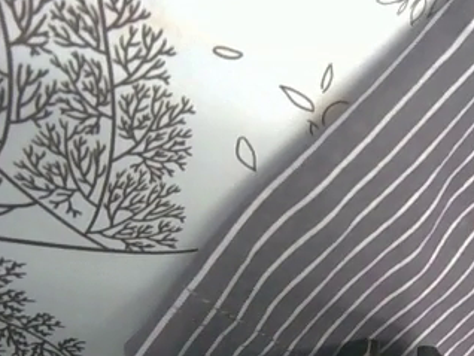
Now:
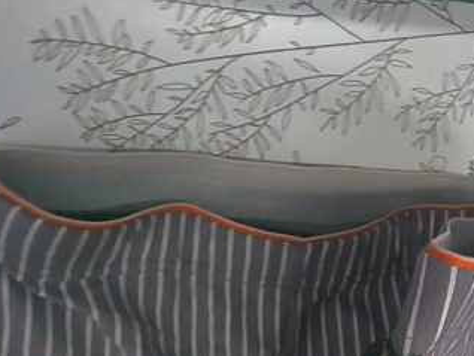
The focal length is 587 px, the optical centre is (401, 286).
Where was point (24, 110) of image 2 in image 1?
out of view
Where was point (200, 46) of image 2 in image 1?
out of view
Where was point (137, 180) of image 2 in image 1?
out of view
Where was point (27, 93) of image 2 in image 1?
out of view
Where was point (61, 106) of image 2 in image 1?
out of view
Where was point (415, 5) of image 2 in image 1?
out of view
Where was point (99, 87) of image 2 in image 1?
out of view
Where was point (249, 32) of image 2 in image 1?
out of view
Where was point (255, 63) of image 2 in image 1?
out of view
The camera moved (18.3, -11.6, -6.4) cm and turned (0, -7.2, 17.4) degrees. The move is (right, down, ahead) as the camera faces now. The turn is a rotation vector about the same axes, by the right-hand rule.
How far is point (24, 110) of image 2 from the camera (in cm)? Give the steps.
In image 1: out of view, so can't triangulate
Depth by eye ≈ 16.6 cm
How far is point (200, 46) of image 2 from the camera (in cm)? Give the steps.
In image 1: out of view, so can't triangulate
Depth by eye ≈ 18.1 cm
